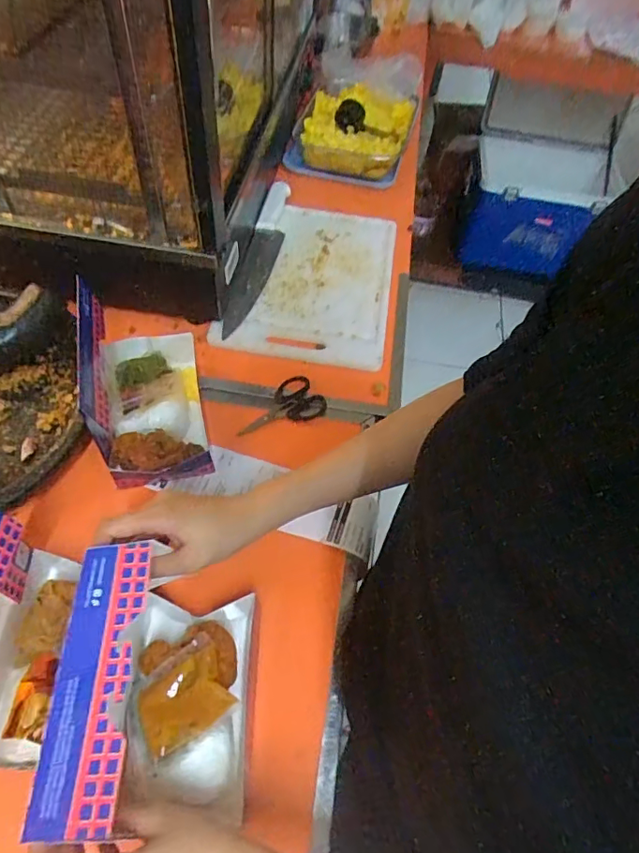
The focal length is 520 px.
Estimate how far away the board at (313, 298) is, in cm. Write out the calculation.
Edges: (208, 331), (384, 357)
Real span parallel to the image plane ≈ 28.1 cm
Span in pixels = √((384 − 208)² + (357 − 331)²) = 178 px
Distance from the camera = focal length × real span / span in pixels = 520 × 28.1 / 178 = 82.1 cm
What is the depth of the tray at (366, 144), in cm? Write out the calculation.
Edges: (298, 121), (404, 151)
Real span parallel to the image plane ≈ 21.2 cm
Span in pixels = √((404 − 298)² + (151 − 121)²) = 110 px
Distance from the camera = focal length × real span / span in pixels = 520 × 21.2 / 110 = 100.2 cm
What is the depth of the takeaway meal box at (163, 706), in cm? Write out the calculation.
Edges: (109, 544), (109, 839)
Real span parallel to the image plane ≈ 23.2 cm
Span in pixels = 839 − 544 = 295 px
Distance from the camera = focal length × real span / span in pixels = 520 × 23.2 / 295 = 40.9 cm
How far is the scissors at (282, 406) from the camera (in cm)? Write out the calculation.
Edges: (239, 431), (325, 413)
Real span parallel to the image plane ≈ 11.4 cm
Span in pixels = √((325 − 239)² + (431 − 413)²) = 88 px
Distance from the camera = focal length × real span / span in pixels = 520 × 11.4 / 88 = 67.4 cm
